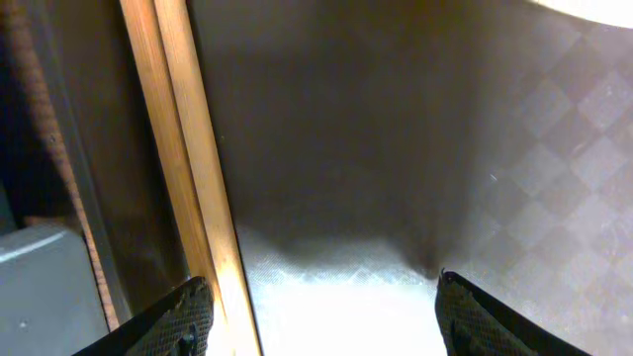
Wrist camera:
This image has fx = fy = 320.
finger alignment to the chopsticks seen at (205, 148): Left 3.1 cm; up 4.0 cm.
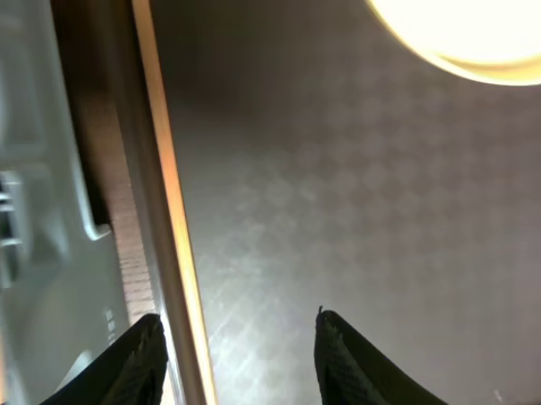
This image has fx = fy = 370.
finger alignment to the chopstick seen at (166, 179): Left 3.3 cm; up 0.3 cm.
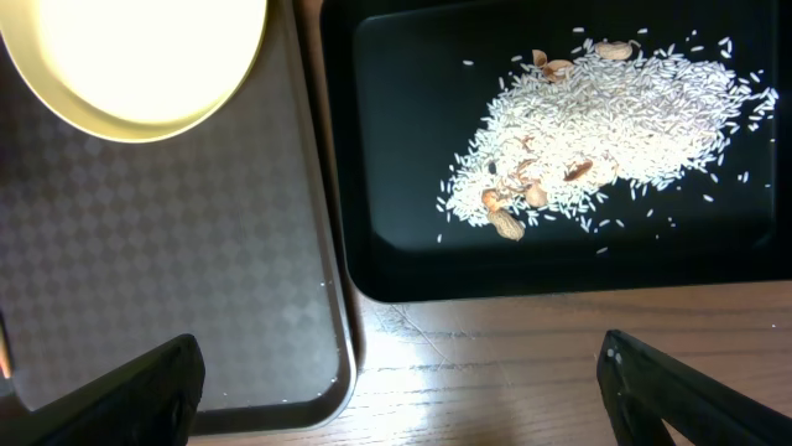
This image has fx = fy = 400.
finger alignment to the yellow-green plate seen at (124, 56): Left 18.7 cm; up 6.1 cm.
